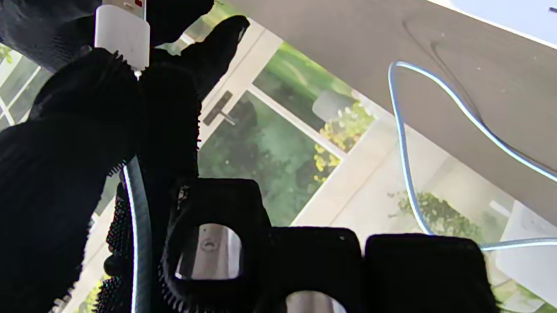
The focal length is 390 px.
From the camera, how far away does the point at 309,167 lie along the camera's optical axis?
61.2 centimetres

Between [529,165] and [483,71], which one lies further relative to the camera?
[529,165]

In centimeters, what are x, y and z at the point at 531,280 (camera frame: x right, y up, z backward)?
(28.5, -14.0, -48.5)

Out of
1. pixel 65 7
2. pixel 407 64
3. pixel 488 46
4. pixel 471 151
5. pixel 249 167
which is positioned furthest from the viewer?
pixel 249 167

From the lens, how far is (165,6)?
24.4 centimetres

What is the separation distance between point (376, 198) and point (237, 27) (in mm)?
397

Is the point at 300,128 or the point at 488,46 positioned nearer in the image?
the point at 488,46

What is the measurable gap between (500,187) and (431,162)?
0.093 m

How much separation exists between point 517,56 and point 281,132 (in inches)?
17.01

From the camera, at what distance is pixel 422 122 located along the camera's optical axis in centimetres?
46.8

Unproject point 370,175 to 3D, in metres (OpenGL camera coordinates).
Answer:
(0.128, -0.027, -0.580)

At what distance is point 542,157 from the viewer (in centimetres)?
31.7

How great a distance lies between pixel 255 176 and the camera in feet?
2.107

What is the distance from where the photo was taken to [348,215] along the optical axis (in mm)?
584

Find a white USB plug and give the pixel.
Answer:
[122, 26]

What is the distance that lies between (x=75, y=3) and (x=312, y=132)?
48.3cm

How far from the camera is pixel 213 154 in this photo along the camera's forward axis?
2.201 feet

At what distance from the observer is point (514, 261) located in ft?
1.617
